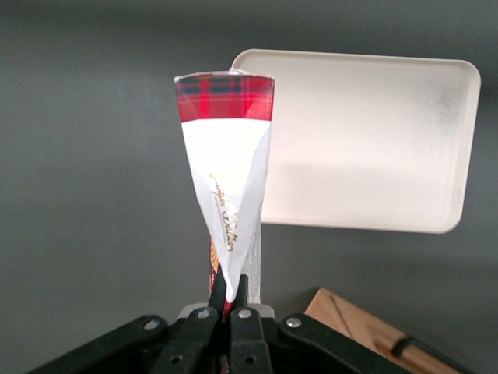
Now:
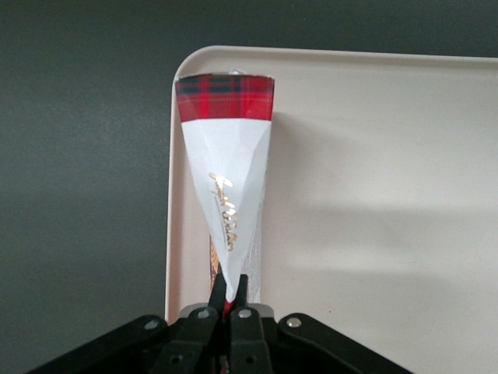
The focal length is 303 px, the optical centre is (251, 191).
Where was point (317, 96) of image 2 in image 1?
[303, 75]
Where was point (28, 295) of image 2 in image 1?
[152, 180]
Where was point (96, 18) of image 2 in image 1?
[190, 33]
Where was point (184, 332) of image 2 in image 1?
on the gripper
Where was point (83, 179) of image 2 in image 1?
hidden
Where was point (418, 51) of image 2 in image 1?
[355, 51]
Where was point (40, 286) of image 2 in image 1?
[158, 175]
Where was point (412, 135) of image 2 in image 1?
[352, 95]
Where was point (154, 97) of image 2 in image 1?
hidden
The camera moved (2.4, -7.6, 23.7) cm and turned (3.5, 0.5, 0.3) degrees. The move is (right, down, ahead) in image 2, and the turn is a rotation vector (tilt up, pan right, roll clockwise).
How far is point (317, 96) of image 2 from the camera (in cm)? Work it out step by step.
Same point in image 1: (303, 75)
Lens distortion: small
With the camera's turn undone = (303, 75) rotated by (-3.5, -0.5, -0.3) degrees = (299, 96)
Shift in x = 299 - 317 = -18 px
Pixels from centre = 299 - 251 = 48 px
Depth = (focal length * move right - pixels from centre * move ahead) / shift = (303 * 2.4 - 48 * 23.7) / (-18) = (727.2 - 1137.6) / (-18) = -410.4 / (-18) = 22.8 cm
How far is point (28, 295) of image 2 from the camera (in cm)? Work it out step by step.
Same point in image 1: (152, 180)
Lens distortion: small
With the camera's turn undone = (152, 180) rotated by (-3.5, -0.5, -0.3) degrees = (149, 199)
Shift in x = 149 - 28 = 121 px
Pixels from centre = 149 - 251 = -102 px
Depth = (focal length * move right - pixels from centre * move ahead) / shift = (303 * 2.4 - (-102) * 23.7) / 121 = (727.2 - (-2417.4)) / 121 = 3144.6 / 121 = 26.0 cm
